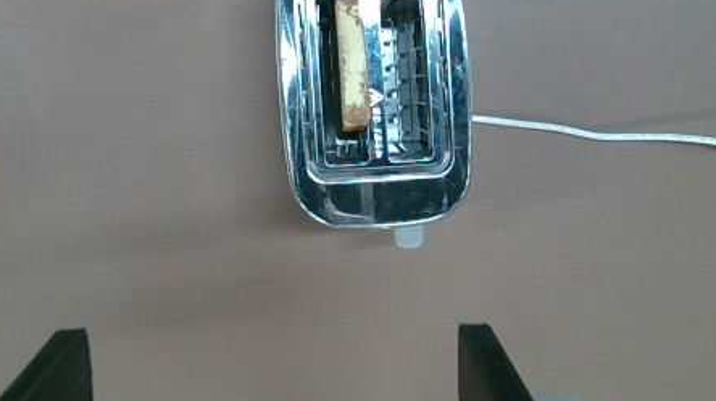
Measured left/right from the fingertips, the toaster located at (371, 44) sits 5.9 centimeters to the right.
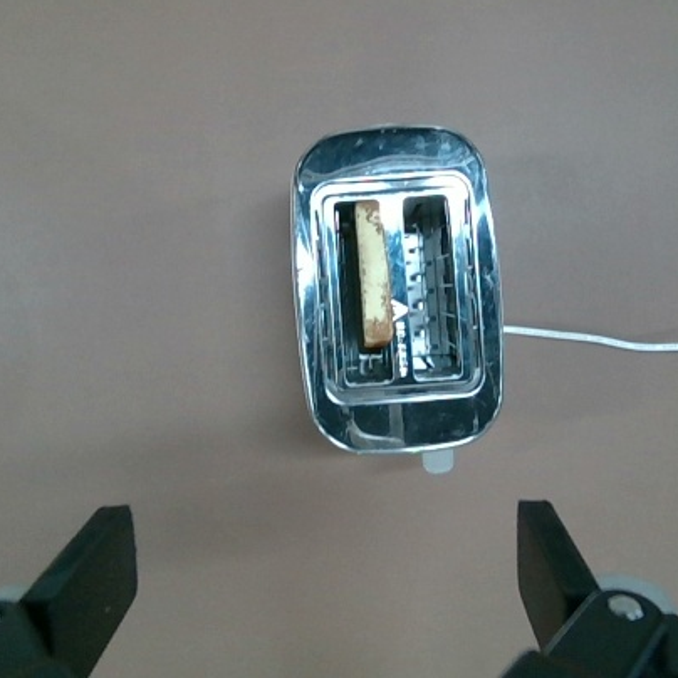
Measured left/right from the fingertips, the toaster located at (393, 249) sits 3.2 centimeters to the right.
